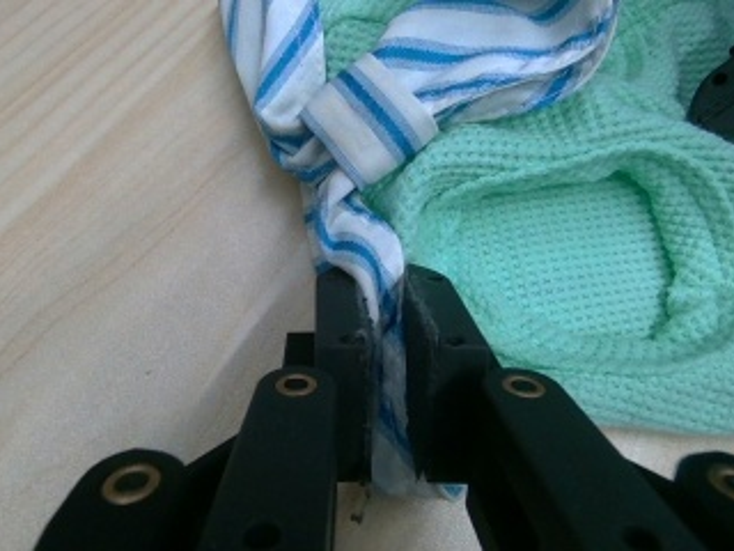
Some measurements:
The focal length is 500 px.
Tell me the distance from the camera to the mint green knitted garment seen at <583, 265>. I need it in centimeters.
~10.8 cm

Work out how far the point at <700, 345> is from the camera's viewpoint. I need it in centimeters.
~10.0 cm

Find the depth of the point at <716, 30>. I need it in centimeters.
~14.3 cm

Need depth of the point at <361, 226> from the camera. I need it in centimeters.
~9.7 cm

